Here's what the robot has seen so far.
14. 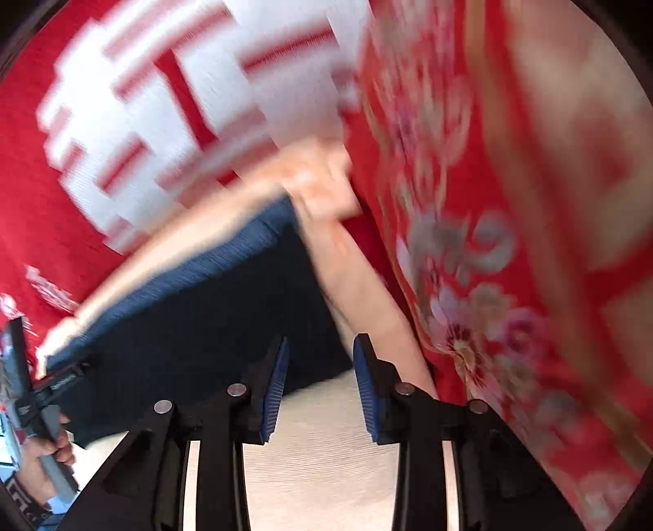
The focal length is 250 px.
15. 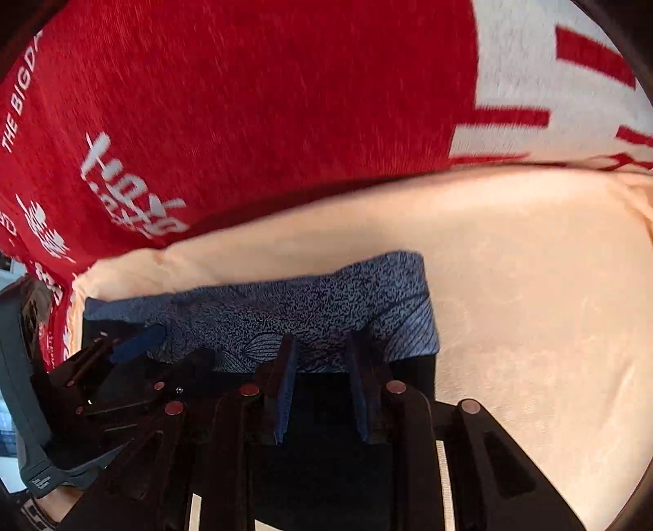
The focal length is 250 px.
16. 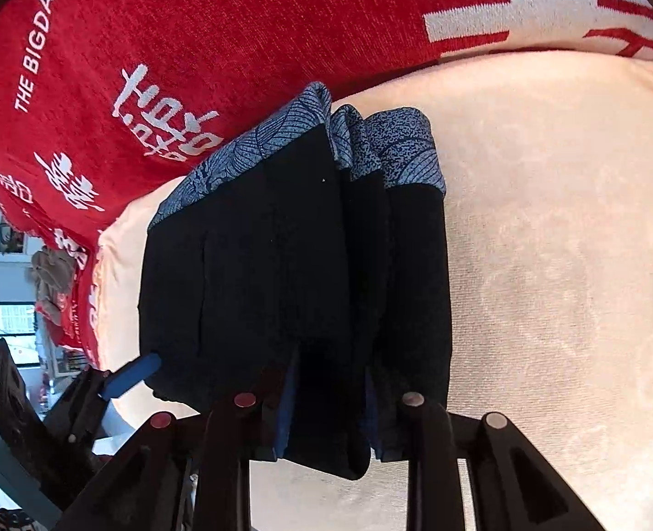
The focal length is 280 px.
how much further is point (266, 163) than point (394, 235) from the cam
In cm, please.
3.0 cm
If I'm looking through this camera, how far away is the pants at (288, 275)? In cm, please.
12.7 cm
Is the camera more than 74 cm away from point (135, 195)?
Nope
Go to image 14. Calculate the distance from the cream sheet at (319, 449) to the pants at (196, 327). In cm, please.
16.8 cm
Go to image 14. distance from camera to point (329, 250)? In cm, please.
20.8 cm
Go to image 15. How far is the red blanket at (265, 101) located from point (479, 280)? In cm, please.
14.5 cm
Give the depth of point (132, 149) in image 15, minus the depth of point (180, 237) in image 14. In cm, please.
-15.6 cm
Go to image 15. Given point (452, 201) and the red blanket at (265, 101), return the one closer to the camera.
The red blanket at (265, 101)
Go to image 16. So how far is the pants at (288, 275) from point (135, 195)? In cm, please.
44.1 cm
